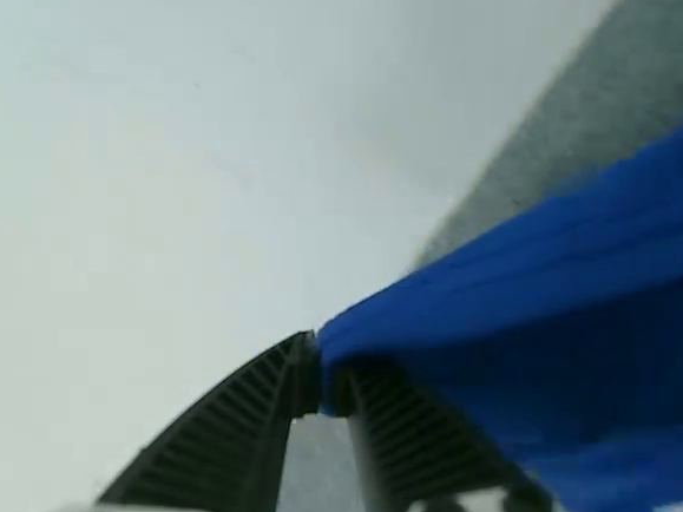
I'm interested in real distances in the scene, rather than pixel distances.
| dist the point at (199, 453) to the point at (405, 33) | 0.257m |
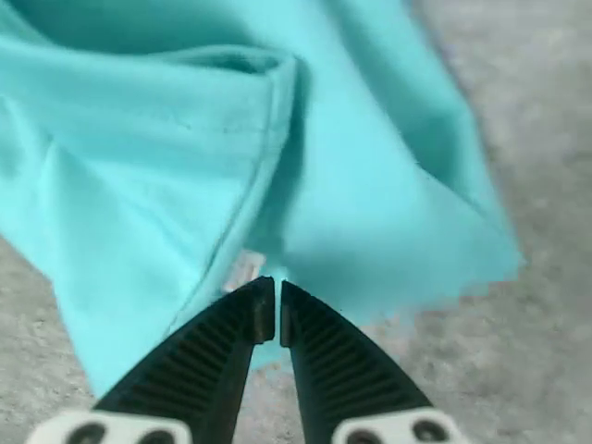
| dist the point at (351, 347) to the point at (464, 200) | 0.055m |
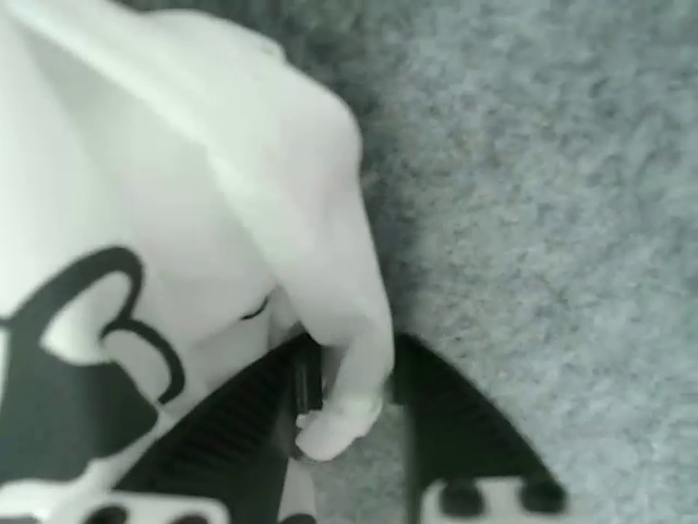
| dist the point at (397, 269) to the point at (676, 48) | 0.069m |
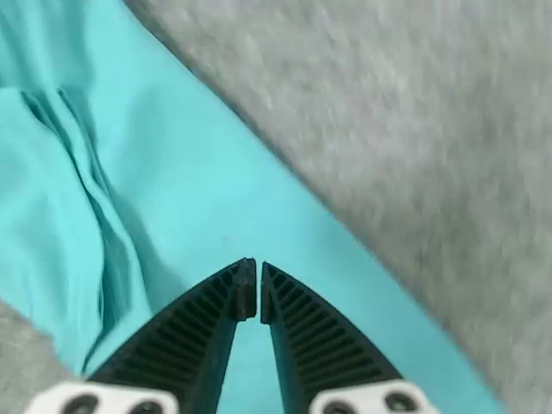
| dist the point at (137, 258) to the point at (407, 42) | 0.165m |
